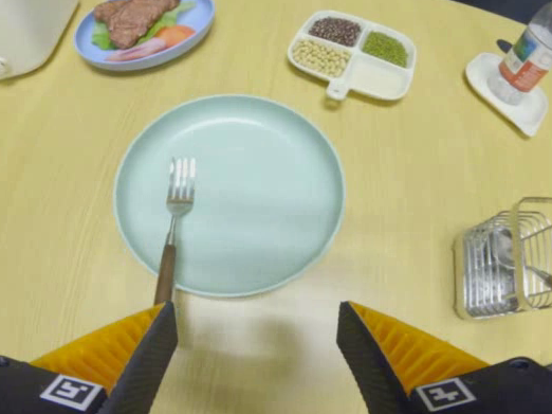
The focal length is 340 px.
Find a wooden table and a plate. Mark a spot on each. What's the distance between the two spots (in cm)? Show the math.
Wooden table: at (8, 199), depth ≈ 29.3 cm
Plate: at (261, 199), depth ≈ 31.2 cm
Difference across the image ≈ 28.2 cm
Depth difference = 31.2 − 29.3 = 1.9 cm
Distance = √(difference across the image² + depth difference²) = √(28.2² + 1.9²) = 28.3 cm
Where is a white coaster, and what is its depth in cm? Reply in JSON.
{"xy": [507, 91], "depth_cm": 38.5}
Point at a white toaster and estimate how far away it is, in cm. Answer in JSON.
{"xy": [12, 15], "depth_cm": 27.8}
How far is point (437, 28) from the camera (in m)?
0.503
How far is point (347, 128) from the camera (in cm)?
37.0
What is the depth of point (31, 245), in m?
0.270
